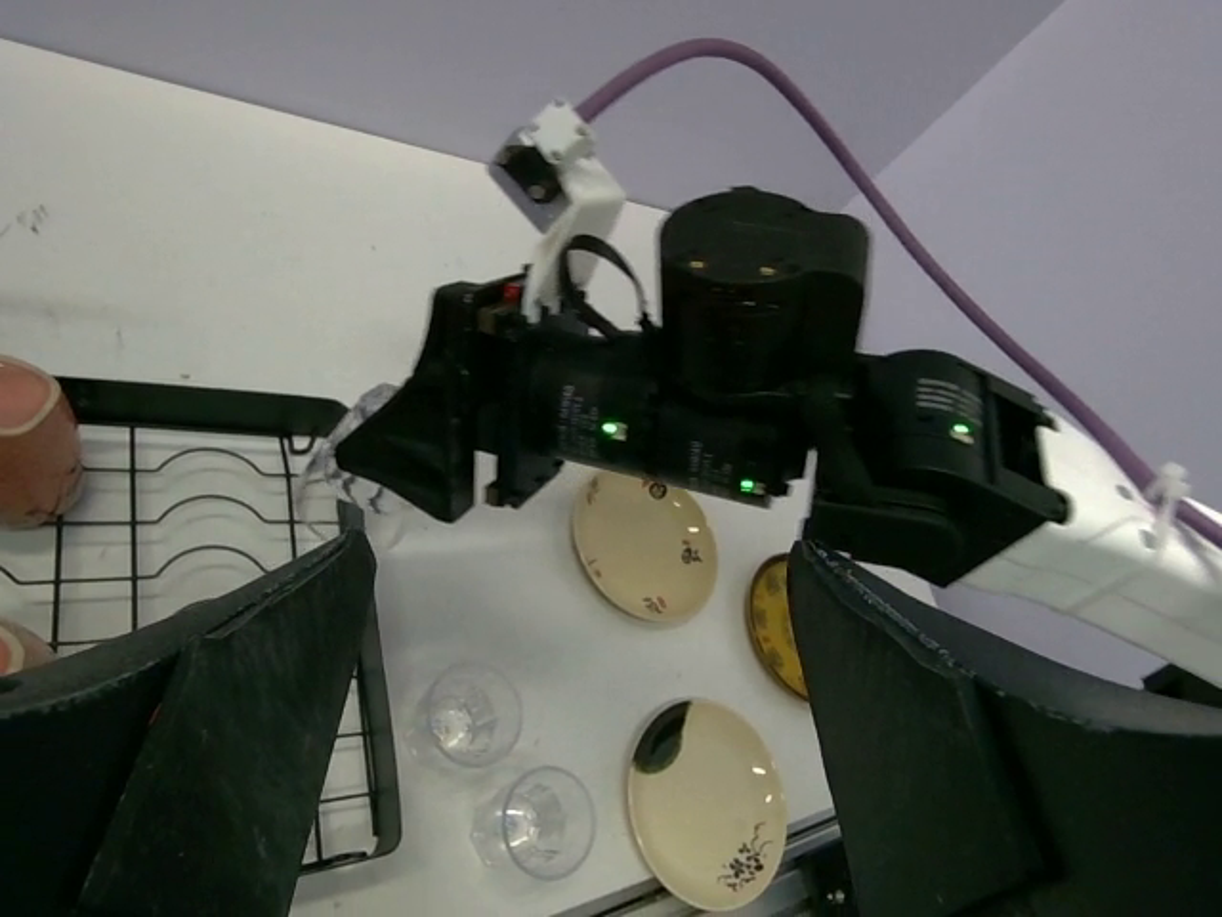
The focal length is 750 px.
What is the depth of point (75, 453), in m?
0.410
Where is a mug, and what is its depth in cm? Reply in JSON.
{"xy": [41, 438], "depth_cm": 36.8}
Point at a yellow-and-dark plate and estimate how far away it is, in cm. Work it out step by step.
Position in the image: (770, 629)
Edges: (762, 565), (781, 684)
Apparent size = √((781 - 762)² + (684 - 565)²) = 121 px
True size ≈ 11.4 cm
Distance = focal length × true size / apparent size = 750 × 11.4 / 121 = 70.7 cm
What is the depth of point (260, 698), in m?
0.102
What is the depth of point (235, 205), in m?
0.614
